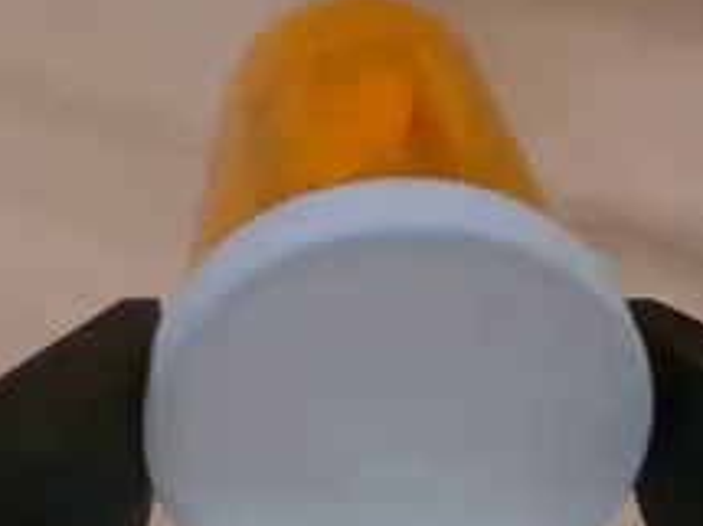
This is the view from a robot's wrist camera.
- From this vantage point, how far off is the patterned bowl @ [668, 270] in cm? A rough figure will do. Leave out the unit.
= Not in this picture.
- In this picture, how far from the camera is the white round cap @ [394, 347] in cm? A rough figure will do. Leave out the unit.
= 9
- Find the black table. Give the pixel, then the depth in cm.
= Not visible.
